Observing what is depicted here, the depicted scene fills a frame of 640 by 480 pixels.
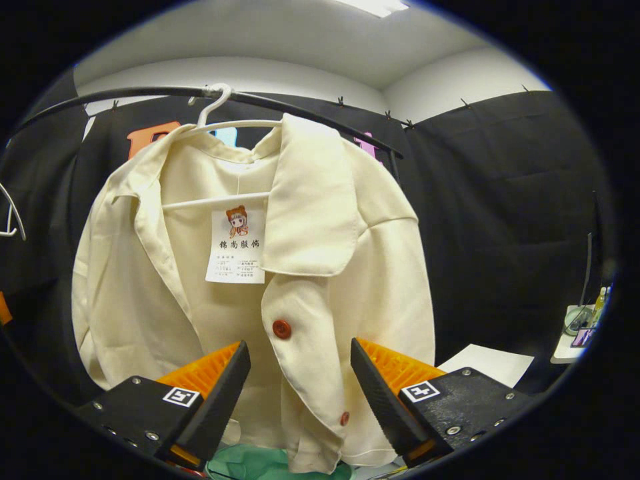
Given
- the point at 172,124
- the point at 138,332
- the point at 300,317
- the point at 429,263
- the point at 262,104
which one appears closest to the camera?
the point at 300,317

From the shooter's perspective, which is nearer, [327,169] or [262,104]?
[327,169]

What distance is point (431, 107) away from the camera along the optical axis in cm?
151.9

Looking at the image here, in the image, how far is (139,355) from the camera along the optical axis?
0.492ft

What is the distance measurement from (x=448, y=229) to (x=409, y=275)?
121.3 cm

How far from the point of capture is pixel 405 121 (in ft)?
4.47

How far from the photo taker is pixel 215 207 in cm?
18.2

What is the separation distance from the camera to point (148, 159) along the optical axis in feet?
0.47

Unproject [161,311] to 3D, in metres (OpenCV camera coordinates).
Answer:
(-0.160, 0.084, 0.163)

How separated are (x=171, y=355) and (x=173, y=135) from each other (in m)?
0.28

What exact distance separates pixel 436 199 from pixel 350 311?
131.2 centimetres

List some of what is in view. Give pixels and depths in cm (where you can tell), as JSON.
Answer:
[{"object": "shirt", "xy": [241, 287]}, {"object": "white tag", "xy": [235, 245], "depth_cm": 17.3}, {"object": "dark curved rail", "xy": [133, 93]}, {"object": "red button", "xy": [282, 328], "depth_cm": 12.4}, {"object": "white hanger", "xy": [220, 126]}]

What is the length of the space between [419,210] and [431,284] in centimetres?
52.3

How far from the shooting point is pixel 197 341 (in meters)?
0.17

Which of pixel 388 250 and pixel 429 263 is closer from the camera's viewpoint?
pixel 388 250

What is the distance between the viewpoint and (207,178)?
0.624 ft

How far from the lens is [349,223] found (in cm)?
13.4

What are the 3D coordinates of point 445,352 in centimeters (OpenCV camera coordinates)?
(83.2, 78.8, 100.7)
